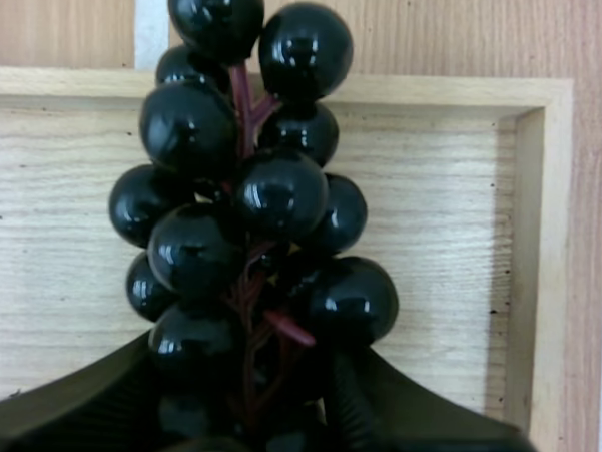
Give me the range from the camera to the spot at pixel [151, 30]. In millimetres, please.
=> 133
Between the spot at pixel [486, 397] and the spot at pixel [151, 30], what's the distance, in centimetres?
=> 16.6
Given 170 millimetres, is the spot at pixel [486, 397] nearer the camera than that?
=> yes
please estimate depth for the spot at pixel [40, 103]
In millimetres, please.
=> 121
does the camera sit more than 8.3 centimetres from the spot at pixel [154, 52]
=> yes
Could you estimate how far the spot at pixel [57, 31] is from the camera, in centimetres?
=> 13.4
